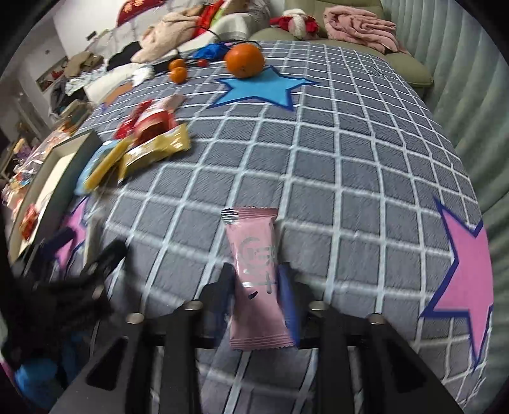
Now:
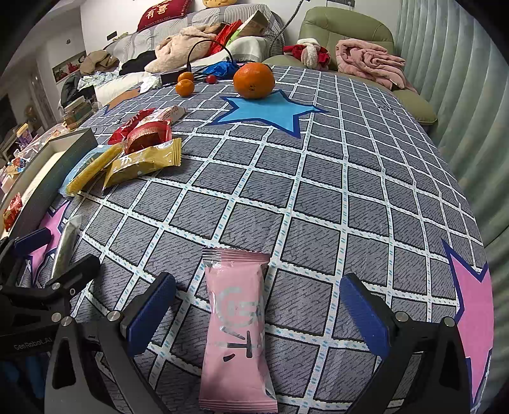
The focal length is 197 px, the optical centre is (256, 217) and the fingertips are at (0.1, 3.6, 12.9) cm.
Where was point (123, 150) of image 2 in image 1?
[133, 142]
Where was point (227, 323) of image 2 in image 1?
[248, 266]
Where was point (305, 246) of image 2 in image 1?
[306, 205]
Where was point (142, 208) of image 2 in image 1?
[161, 190]
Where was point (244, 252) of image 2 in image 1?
[257, 209]
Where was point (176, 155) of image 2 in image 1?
[184, 140]
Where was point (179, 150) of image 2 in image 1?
[186, 134]
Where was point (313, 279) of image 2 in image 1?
[315, 230]
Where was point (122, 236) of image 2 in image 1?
[145, 217]
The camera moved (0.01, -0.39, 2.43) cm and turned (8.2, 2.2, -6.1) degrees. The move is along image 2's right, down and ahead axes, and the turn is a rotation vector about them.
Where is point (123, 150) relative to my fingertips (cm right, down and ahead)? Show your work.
In image 1: (133, 142)
Lens distortion: too large to triangulate
Estimated depth ~ 17.0 cm
Right of the camera ~ -14.6 cm
Down from the camera ~ -7.4 cm
Offset = (right, down, depth) - fingertips = (-14.6, -7.4, 17.0) - (0.1, 3.6, 12.9) = (-14.7, -11.0, 4.1) cm
Would the fingertips close on that exact spot? no
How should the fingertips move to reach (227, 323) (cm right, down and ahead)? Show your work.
In image 1: (248, 266)
Lens distortion: too large to triangulate
Estimated depth ~ 8.7 cm
Right of the camera ~ -1.5 cm
Down from the camera ~ 5.2 cm
Offset = (right, down, depth) - fingertips = (-1.5, 5.2, 8.7) - (0.1, 3.6, 12.9) = (-1.6, 1.6, -4.2) cm
Would the fingertips close on that exact spot? maybe
